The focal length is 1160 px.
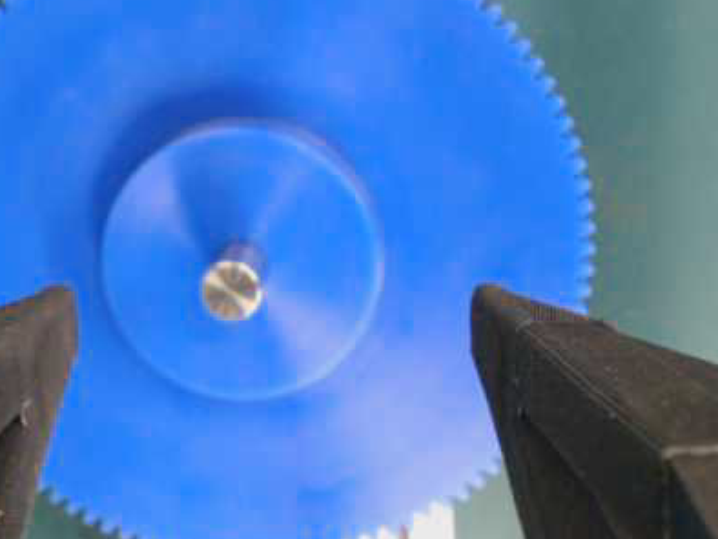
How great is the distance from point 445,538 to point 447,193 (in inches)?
4.09

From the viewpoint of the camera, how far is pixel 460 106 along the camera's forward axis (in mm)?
260

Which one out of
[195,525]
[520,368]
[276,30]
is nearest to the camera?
[520,368]

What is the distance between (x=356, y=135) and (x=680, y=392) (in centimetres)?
15.5

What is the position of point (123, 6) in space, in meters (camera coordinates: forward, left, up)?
(0.254, 0.052, 0.058)

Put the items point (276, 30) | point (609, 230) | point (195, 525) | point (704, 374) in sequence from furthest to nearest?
point (609, 230)
point (195, 525)
point (276, 30)
point (704, 374)

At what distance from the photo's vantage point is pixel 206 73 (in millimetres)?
257

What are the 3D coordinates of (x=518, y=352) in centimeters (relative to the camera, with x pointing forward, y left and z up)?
(14.0, -1.9, -1.0)

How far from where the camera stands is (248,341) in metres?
0.263

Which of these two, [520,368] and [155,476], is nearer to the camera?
[520,368]

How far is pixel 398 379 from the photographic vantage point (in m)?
0.274

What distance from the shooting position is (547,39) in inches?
12.27

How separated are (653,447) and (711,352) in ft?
0.796

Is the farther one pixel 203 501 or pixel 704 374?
pixel 203 501

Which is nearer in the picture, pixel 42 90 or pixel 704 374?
pixel 704 374

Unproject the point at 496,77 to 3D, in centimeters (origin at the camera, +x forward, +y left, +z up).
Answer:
(25.8, -3.0, 4.3)

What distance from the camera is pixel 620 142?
12.53 inches

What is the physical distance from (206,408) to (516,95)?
0.103m

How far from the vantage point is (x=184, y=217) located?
0.840ft

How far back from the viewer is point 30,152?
262mm

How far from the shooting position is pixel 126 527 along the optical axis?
28.8 cm

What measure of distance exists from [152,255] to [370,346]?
55 mm

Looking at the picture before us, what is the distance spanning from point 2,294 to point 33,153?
0.035m
